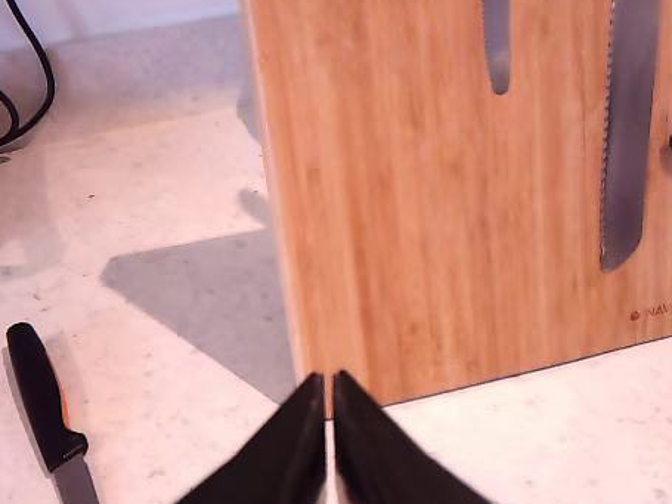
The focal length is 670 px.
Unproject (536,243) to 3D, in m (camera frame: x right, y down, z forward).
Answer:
(0.117, -0.005, 0.396)

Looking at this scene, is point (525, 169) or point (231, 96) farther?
point (231, 96)

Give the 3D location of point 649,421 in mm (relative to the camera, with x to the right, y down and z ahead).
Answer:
(181, 99, 397)

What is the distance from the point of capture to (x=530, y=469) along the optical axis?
372 millimetres

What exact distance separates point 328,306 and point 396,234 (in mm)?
54

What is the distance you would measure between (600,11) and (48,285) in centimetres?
42.6

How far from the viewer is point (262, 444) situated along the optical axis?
0.100 meters

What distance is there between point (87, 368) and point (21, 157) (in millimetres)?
350

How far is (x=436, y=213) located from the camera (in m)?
0.367

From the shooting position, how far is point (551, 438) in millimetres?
388

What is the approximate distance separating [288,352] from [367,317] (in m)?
0.094

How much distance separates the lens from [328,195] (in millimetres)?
347

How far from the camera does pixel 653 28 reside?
0.377 m

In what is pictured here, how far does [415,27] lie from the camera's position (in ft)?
1.101

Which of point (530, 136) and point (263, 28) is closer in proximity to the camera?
point (263, 28)

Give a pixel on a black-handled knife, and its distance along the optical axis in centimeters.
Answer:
[46, 395], 40.9 centimeters

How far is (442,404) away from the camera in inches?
16.15

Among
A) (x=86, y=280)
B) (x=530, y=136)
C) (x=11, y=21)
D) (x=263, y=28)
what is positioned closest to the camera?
(x=263, y=28)
